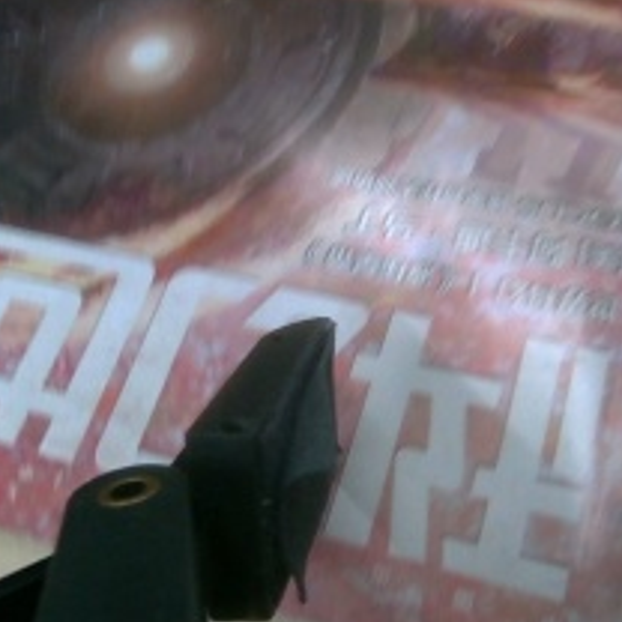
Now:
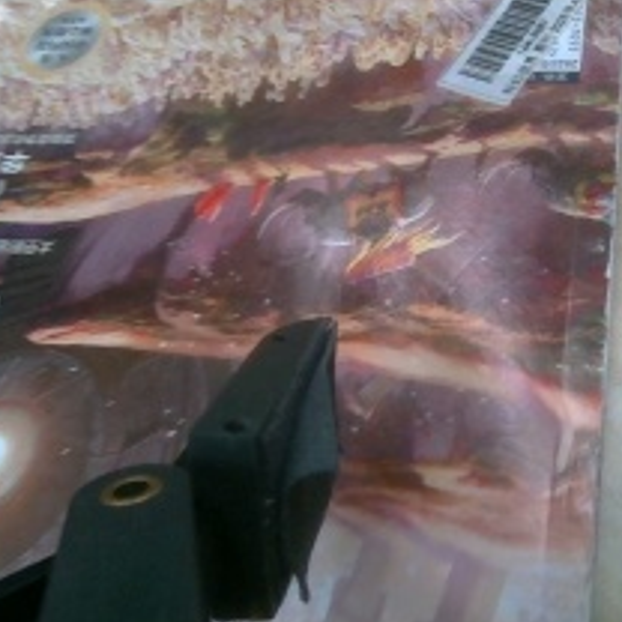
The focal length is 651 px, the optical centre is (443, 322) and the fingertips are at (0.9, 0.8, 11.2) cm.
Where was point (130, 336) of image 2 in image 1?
out of view
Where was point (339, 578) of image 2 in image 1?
[481, 149]
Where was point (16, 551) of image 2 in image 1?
[184, 122]
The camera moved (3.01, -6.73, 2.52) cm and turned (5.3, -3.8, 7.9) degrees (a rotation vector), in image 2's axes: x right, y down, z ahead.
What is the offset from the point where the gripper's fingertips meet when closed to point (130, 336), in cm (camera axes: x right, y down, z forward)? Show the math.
Match in image 1: out of view, so can't triangulate
Depth by eye ≈ 14.0 cm
Right of the camera = (x − centre x) × depth ÷ focal length = (130 − 443) × 14.0 ÷ 651 = -6.7 cm
Down from the camera = (y − centre y) × depth ÷ focal length = (336 − 322) × 14.0 ÷ 651 = 0.3 cm
Offset = (right, down, depth) − fingertips = (-6.7, 0.3, 14.0) − (0.9, 0.8, 11.2) = (-7.6, -0.5, 2.8) cm
Between the fingers? no
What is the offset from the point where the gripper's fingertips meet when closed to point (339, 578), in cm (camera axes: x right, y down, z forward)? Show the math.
Match in image 1: (481, 149)
Lens distortion: small
Corrected for the turn = (481, 149) rotated by (-5.3, 3.8, -7.9) degrees = (503, 205)
Shift in y = 205 − 578 = -373 px
Pixels from centre = 205 − 322 = -117 px
Depth = (focal length × move down − pixels from centre × move ahead) ÷ shift = (651 × (-6.73) − (-117) × 2.52) ÷ (-373) = (-4381.23 − (-294.84)) ÷ (-373) = -4086.39 ÷ (-373) = 11.0 cm
Right of the camera = (x − centre x) × depth ÷ focal length = (339 − 443) × 11.0 ÷ 651 = -1.8 cm
Down from the camera = (y − centre y) × depth ÷ focal length = (578 − 322) × 11.0 ÷ 651 = 4.3 cm
Offset = (right, down, depth) − fingertips = (-1.8, 4.3, 11.0) − (0.9, 0.8, 11.2) = (-2.7, 3.5, -0.2) cm
Between the fingers? no
